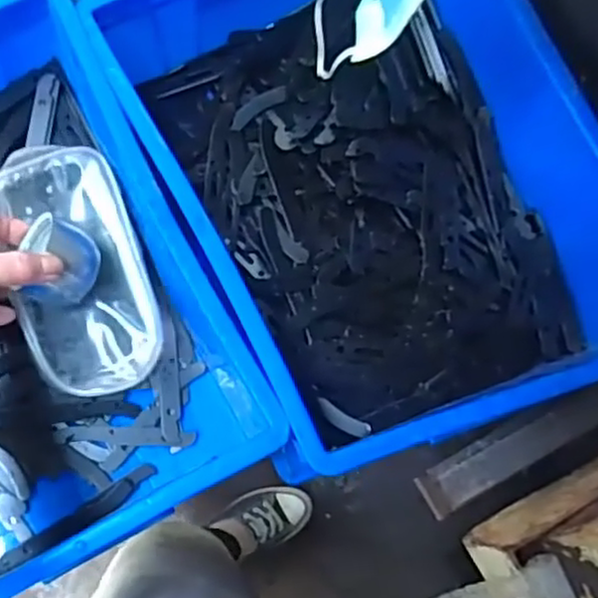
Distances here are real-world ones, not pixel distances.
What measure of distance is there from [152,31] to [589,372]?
1.396 feet

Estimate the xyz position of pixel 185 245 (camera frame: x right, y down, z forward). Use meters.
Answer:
(-0.083, -0.036, 0.495)

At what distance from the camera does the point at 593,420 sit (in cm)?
58.3

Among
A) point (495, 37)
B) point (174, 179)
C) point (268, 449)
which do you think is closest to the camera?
point (268, 449)

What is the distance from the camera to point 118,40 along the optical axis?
0.585 meters

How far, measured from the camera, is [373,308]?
0.610 meters

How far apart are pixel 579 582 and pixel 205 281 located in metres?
0.326

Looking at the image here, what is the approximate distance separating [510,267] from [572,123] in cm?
12.3

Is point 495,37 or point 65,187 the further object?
point 495,37

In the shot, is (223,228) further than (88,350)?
Yes

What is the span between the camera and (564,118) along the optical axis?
0.571 meters

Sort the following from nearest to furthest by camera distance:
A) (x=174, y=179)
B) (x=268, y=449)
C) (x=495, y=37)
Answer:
1. (x=268, y=449)
2. (x=174, y=179)
3. (x=495, y=37)

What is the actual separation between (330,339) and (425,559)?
0.754 meters

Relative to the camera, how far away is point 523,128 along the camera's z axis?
2.025 ft

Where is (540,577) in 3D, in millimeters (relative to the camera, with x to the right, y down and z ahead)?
(167, 200, 516)

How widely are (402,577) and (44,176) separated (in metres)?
0.968

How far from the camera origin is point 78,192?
54.2 centimetres

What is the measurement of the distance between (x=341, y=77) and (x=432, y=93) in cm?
7.7

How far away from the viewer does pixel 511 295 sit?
637 mm

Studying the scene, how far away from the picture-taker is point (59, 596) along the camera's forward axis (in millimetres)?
1111

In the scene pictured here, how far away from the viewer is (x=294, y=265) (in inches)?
24.04

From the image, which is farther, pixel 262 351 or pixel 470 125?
pixel 470 125

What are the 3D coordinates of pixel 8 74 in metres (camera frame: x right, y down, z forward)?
(-0.251, -0.192, 0.589)
